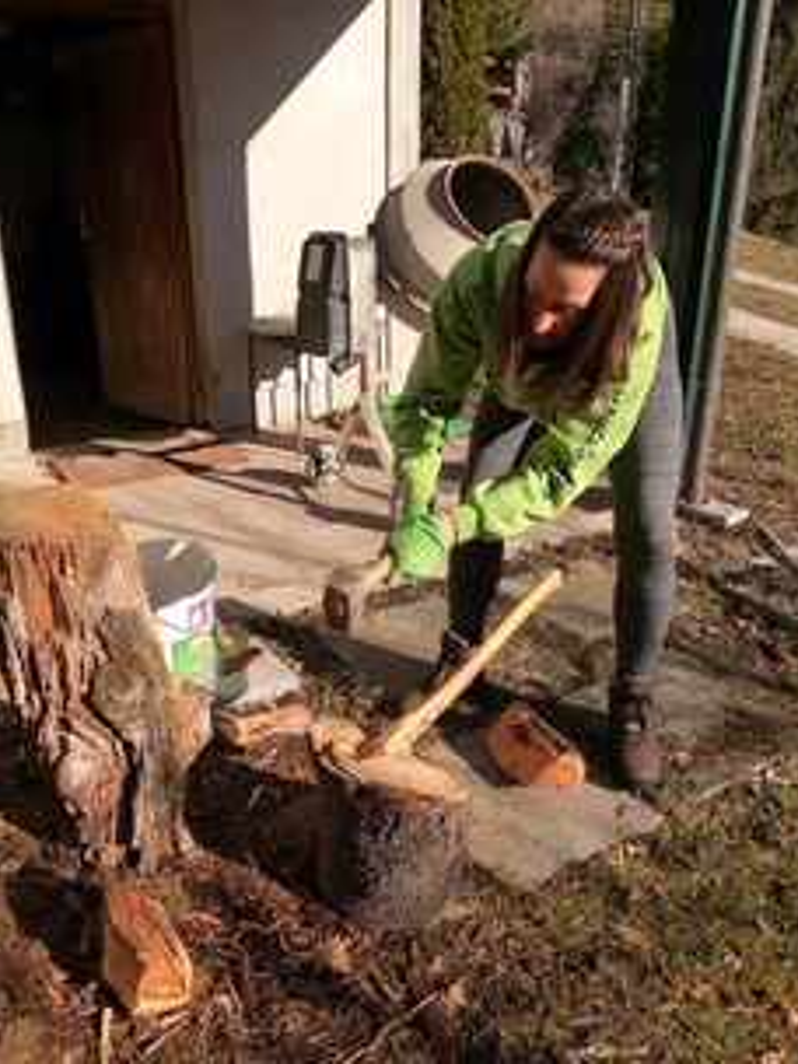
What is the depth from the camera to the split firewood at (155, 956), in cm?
180.2
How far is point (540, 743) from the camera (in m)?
2.500
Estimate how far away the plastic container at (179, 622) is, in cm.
246.2
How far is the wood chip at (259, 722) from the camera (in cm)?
256.9
